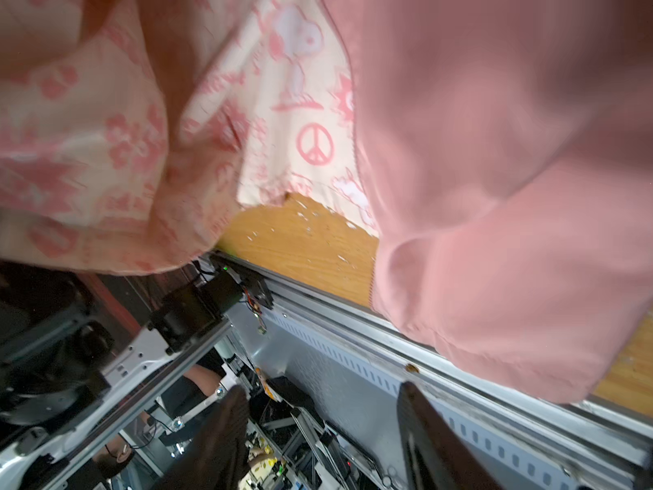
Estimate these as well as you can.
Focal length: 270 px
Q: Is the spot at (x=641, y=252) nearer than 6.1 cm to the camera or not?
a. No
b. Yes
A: a
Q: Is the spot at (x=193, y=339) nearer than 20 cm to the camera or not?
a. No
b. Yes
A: a
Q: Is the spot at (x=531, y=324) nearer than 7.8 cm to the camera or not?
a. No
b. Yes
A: a
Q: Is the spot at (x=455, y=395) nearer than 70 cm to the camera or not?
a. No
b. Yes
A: b
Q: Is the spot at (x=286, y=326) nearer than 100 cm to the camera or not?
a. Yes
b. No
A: a
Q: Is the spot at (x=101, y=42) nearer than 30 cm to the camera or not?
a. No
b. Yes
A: b
